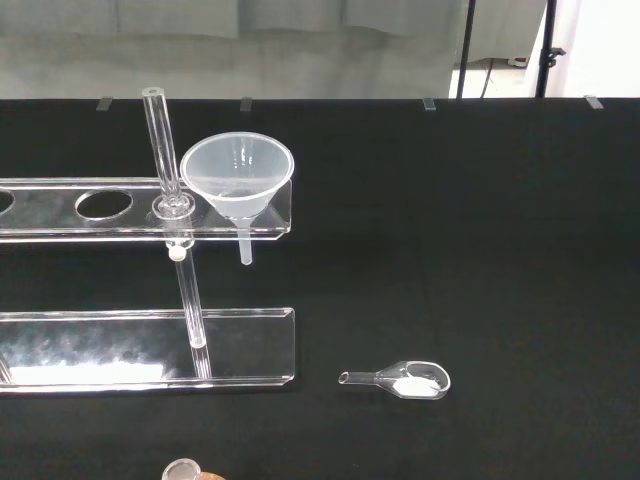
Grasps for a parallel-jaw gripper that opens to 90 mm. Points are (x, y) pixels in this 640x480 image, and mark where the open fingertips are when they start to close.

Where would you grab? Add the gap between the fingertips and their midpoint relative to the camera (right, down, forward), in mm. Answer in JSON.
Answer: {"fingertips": [[369, 371], [457, 388]], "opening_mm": 87, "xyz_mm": [88, 137, 601]}

